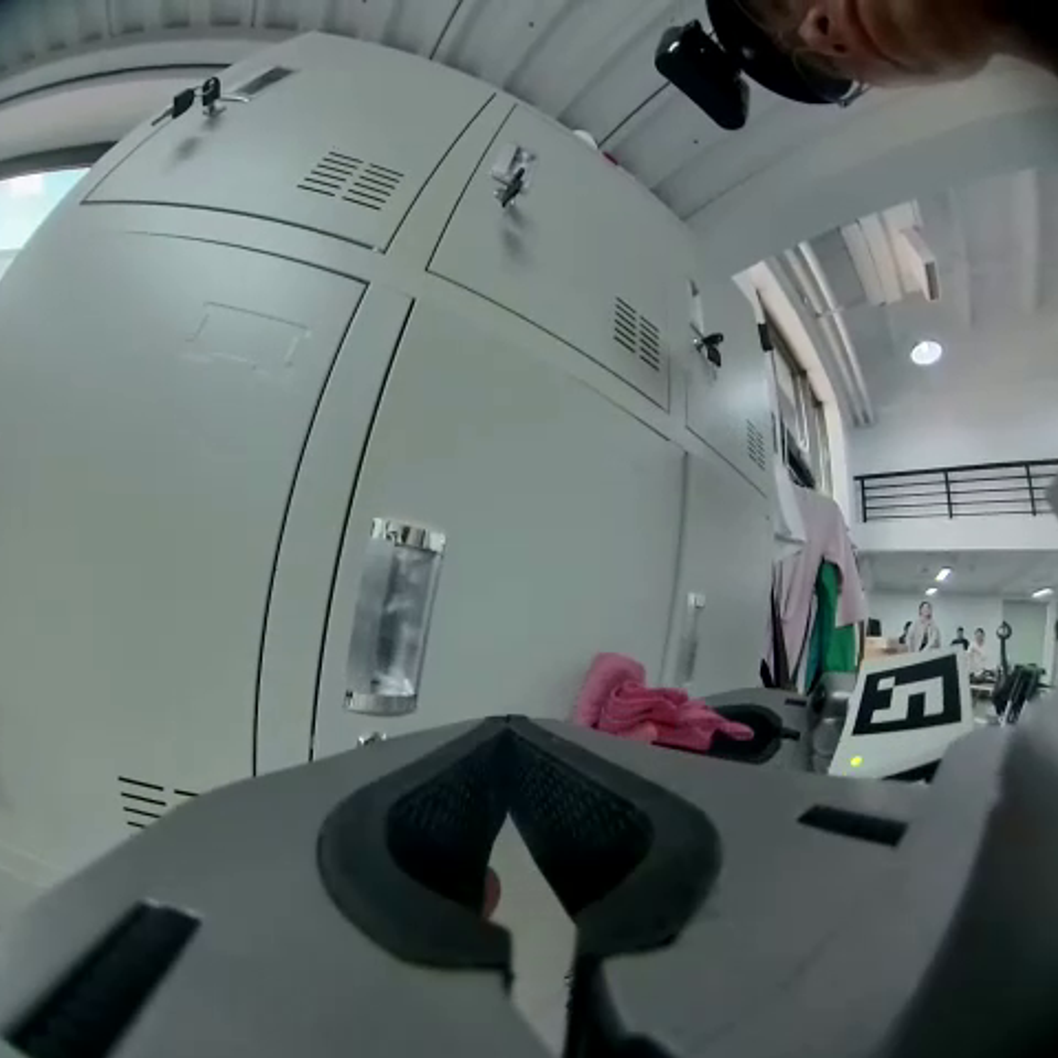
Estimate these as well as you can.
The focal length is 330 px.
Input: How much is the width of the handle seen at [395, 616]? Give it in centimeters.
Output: Approx. 4.3 centimeters.
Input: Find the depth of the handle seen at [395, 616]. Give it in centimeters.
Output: Approx. 18.0 centimeters.
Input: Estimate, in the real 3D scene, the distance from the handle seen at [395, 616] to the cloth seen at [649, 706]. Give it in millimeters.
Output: Approx. 157 millimeters.
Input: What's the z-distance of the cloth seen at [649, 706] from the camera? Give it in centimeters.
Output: Approx. 17.8 centimeters.
